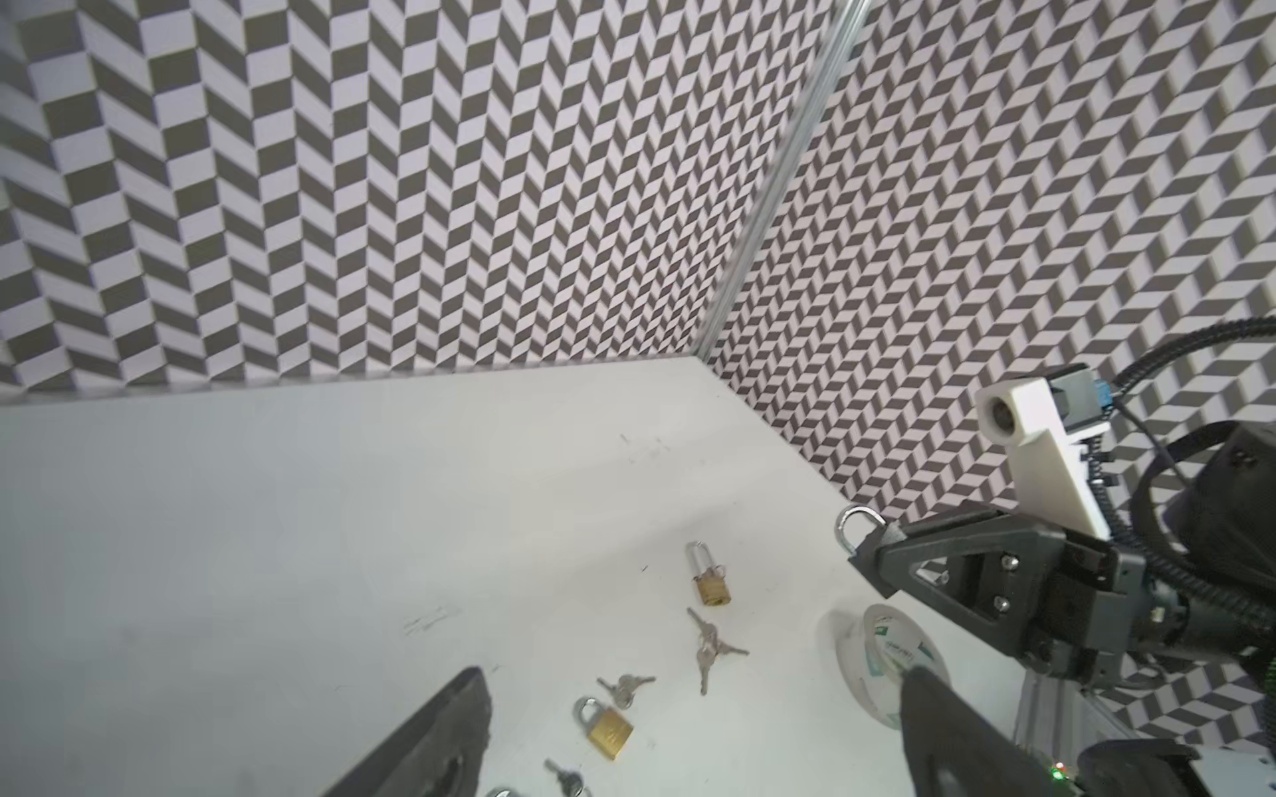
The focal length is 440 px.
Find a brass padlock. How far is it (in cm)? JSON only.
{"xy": [609, 728], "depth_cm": 32.8}
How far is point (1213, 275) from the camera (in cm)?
49.1
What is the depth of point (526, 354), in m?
0.662
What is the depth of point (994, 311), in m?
0.622
